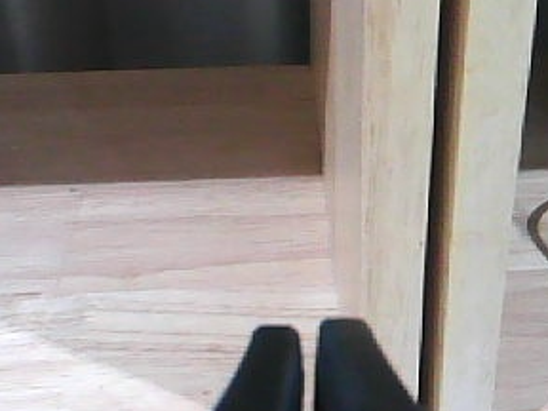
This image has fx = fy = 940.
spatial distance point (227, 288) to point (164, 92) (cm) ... 17.8
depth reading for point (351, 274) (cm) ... 29.0
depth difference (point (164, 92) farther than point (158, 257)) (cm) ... 12.6
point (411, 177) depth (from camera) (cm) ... 24.0
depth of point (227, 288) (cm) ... 37.0
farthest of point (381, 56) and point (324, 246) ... point (324, 246)
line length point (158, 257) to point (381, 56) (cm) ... 19.2
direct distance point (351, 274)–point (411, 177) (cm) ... 5.9
